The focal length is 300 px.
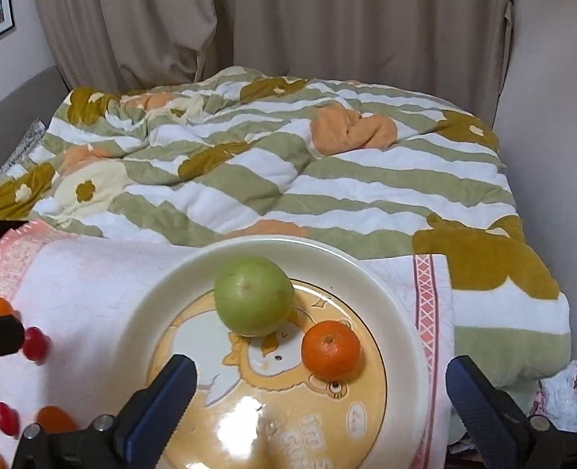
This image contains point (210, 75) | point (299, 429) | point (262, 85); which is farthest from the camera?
point (210, 75)

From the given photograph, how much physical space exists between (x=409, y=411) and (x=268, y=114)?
0.844m

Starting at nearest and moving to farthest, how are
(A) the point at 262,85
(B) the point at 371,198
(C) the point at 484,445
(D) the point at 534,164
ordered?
1. (C) the point at 484,445
2. (B) the point at 371,198
3. (D) the point at 534,164
4. (A) the point at 262,85

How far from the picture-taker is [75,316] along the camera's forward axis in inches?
9.01

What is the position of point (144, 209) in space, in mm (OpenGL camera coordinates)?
(-321, 64, -610)

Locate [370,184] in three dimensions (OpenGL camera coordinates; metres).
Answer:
(0.169, 0.107, -0.600)

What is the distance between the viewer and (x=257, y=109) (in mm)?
873

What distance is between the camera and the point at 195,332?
20.2 centimetres

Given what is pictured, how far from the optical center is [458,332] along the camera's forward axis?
11.66 inches

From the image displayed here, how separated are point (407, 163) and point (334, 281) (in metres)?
0.519

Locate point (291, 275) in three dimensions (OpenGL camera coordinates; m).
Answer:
(0.002, -0.030, -0.220)

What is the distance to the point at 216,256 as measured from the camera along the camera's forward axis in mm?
216

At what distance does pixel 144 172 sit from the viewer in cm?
69.1

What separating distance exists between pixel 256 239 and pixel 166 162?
1.973 ft

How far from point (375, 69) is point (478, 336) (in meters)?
1.130

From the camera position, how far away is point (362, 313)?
0.193 m

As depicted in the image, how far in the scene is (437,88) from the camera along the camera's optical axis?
3.439 feet

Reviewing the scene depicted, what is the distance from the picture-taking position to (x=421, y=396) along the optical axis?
130 mm

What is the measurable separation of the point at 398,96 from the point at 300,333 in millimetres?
976

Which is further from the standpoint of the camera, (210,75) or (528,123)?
(210,75)

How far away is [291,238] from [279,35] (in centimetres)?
121.0

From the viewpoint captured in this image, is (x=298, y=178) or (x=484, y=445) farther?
(x=298, y=178)

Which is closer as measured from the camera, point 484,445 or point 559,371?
point 484,445
